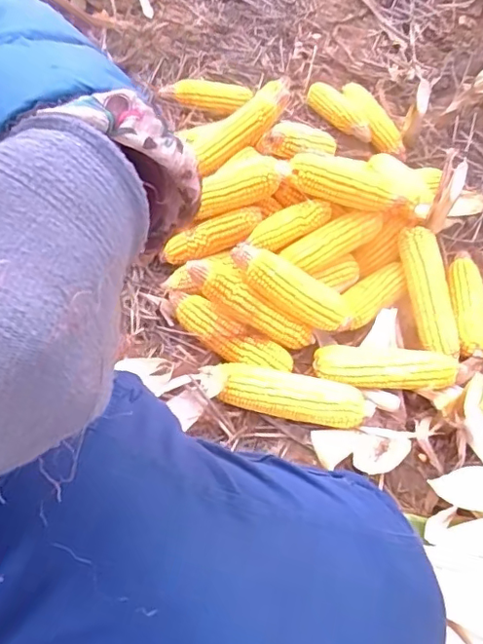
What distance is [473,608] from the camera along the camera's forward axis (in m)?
0.57

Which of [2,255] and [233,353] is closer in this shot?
[2,255]

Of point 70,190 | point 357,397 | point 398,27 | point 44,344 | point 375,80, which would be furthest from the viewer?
point 398,27

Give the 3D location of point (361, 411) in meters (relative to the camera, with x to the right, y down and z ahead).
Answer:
(0.155, 0.115, 0.702)

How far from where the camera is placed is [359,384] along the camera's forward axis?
2.427 ft

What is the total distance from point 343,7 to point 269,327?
3.605 feet

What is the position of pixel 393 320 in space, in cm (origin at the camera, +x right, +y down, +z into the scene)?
(22.2, -0.4, 78.9)

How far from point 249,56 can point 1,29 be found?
3.775 ft

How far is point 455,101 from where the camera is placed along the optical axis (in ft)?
3.67

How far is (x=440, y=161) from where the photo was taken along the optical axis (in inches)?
41.46

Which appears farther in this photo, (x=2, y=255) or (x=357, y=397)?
(x=357, y=397)

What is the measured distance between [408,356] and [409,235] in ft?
0.63

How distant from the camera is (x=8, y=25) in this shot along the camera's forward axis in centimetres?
20.1

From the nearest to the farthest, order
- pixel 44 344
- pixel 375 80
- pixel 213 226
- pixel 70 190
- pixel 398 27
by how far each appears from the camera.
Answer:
pixel 44 344
pixel 70 190
pixel 213 226
pixel 375 80
pixel 398 27

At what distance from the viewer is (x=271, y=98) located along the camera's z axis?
934mm

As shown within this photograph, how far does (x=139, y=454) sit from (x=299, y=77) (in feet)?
3.79

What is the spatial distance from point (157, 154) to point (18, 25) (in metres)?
0.07

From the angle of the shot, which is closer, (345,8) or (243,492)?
(243,492)

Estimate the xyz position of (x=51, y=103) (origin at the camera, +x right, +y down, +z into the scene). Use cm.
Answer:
(-6.1, -7.0, 17.3)

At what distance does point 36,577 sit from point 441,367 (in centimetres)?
60.7

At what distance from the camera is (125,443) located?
0.977ft

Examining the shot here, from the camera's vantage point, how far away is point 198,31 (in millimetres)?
1257

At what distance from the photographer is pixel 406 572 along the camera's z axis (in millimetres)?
251
